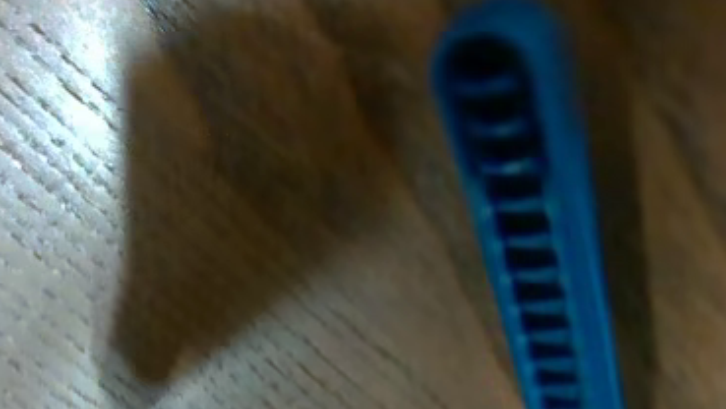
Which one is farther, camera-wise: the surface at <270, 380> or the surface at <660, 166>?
the surface at <270, 380>
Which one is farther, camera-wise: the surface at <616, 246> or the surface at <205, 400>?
the surface at <205, 400>
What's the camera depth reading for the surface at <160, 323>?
9.2 cm
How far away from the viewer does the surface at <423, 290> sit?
8.4 cm
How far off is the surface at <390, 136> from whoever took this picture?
7.4 cm
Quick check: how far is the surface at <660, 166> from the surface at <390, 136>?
3.1 cm
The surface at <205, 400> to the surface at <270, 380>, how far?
1.2 cm
